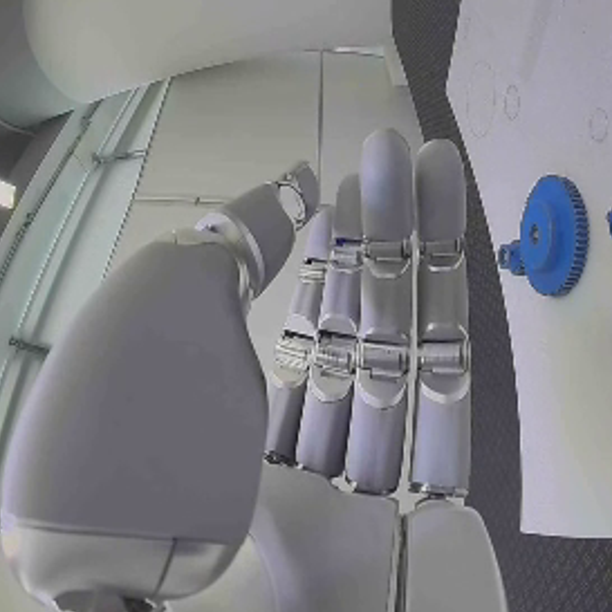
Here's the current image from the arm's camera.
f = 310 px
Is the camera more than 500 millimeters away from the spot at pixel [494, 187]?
no
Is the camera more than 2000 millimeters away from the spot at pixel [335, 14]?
no
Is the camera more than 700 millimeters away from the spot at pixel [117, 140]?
yes
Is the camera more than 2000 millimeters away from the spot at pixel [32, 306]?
no
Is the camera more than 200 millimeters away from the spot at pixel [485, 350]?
yes
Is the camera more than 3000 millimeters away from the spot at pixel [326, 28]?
no
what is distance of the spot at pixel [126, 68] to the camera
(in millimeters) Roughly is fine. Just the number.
1180
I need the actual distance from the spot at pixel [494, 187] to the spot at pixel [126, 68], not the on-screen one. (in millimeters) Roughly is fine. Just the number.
1663
